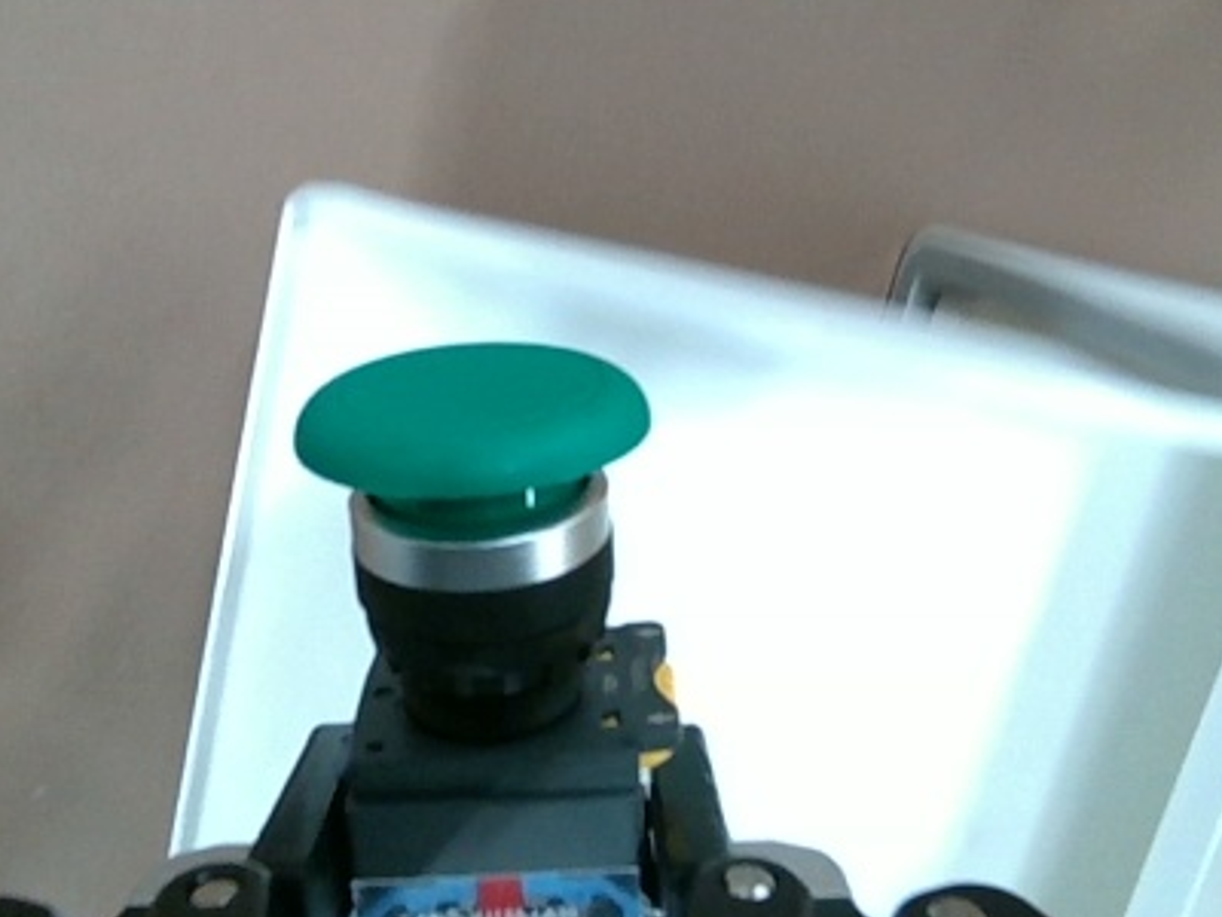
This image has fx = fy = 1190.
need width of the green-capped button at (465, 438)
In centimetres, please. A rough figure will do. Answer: Roughly 4 cm
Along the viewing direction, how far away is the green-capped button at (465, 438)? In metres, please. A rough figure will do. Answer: Roughly 0.12 m
